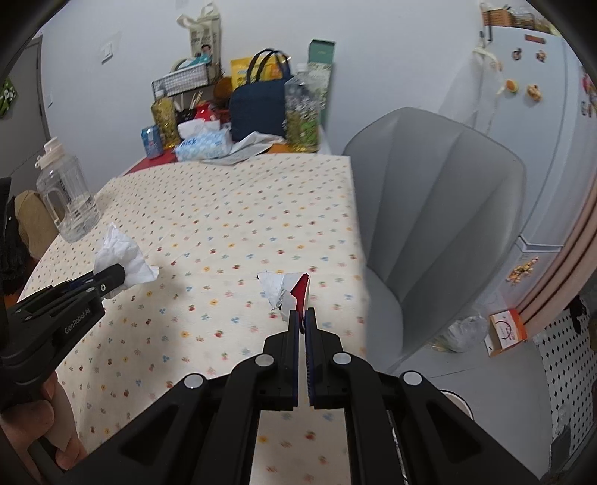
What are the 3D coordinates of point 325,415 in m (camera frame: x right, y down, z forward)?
(0.022, 0.128, 0.152)

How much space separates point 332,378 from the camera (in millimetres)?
72

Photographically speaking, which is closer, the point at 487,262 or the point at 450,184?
the point at 487,262

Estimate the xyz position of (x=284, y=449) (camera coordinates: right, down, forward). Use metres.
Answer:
(-0.010, 0.150, 0.131)

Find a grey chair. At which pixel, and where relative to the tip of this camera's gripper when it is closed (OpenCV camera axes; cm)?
[440,209], offset (30.9, -13.9, 29.5)

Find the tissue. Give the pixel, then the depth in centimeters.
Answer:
(123,257), 16.1 centimeters

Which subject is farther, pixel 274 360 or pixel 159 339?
pixel 159 339

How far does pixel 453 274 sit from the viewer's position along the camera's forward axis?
368 mm

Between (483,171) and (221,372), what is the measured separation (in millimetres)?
524

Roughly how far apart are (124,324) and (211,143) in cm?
46.1

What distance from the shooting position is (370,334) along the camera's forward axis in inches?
20.03

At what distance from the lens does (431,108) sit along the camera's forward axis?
0.727 metres

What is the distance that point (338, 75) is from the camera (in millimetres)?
691

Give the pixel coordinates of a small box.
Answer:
[505,330]

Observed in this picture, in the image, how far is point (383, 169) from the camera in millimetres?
523

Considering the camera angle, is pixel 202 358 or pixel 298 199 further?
pixel 298 199

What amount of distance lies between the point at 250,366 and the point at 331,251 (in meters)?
0.224

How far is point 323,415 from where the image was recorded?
0.152m

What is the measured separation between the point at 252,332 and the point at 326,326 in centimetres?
7.1

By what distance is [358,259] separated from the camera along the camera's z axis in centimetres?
28.5
